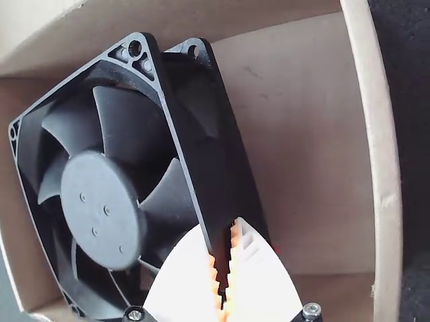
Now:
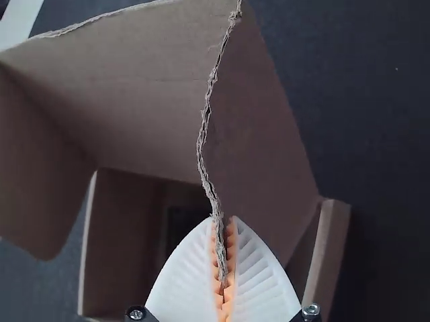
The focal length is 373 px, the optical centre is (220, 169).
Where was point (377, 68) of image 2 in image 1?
out of view
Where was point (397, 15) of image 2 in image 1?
out of view
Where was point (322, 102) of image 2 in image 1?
out of view
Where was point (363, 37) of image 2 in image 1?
out of view
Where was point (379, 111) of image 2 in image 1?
out of view
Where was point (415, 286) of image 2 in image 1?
out of view
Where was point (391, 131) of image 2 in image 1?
out of view
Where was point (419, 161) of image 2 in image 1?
out of view
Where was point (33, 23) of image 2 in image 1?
out of view
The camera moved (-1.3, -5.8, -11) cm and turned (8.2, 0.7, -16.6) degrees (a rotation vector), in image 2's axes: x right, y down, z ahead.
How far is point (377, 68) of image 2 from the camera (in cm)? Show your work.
In image 1: out of view, so can't triangulate
Depth by eye ≈ 26.3 cm
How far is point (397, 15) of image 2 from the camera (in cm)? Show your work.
In image 1: out of view, so can't triangulate
Depth by eye ≈ 25.8 cm
